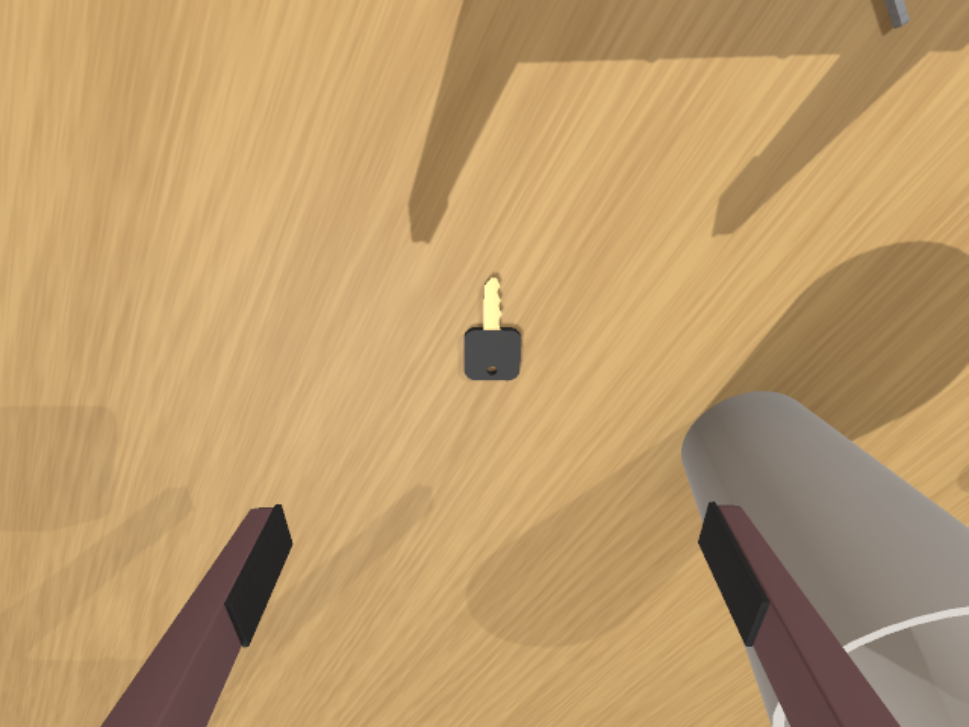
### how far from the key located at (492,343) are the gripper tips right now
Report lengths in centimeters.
Distance is 8.8 centimeters.

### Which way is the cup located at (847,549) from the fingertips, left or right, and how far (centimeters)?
About 9.2 centimeters right.

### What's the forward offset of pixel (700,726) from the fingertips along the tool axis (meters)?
Pixel (700,726) is 0.095 meters ahead.

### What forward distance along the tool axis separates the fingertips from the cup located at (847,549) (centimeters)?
That'd be 1.1 centimeters.

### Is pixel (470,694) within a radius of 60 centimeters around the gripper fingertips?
yes

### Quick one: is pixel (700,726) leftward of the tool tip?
no

